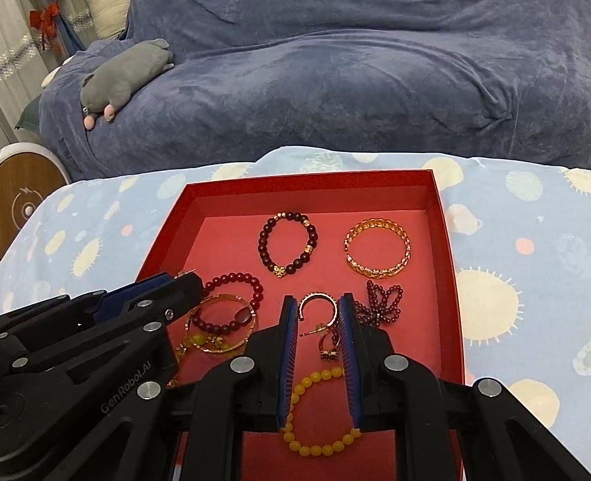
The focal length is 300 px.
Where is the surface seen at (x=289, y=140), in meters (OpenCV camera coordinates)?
(-0.018, -0.257, 0.762)

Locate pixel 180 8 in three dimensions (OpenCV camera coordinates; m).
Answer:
(-0.548, -1.036, 1.025)

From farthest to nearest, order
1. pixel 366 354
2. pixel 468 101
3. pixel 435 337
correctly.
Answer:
pixel 468 101 > pixel 435 337 > pixel 366 354

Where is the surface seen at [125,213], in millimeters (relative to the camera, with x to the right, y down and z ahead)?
(-241, -36, 384)

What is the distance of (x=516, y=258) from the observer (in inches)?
8.36

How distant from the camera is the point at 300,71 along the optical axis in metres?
0.699

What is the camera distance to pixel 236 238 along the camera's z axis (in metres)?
0.303

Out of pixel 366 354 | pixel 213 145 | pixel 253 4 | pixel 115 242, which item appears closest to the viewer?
pixel 366 354

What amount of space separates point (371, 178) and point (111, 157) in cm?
100.2

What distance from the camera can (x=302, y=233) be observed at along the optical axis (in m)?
0.286

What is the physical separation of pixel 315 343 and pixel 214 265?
0.412ft

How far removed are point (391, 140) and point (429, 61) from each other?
0.231m

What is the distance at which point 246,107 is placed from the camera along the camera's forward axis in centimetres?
73.3

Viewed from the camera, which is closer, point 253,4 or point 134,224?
point 134,224

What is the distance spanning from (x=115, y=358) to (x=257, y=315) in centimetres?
17.4

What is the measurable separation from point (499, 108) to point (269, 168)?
0.592 m

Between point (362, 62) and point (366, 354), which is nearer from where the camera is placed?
point (366, 354)

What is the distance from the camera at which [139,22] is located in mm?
1099

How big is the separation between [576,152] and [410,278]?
792 mm

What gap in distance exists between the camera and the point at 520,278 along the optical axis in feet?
0.656

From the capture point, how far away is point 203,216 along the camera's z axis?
0.328 m

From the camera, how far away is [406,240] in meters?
0.246

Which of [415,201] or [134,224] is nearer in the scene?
[415,201]
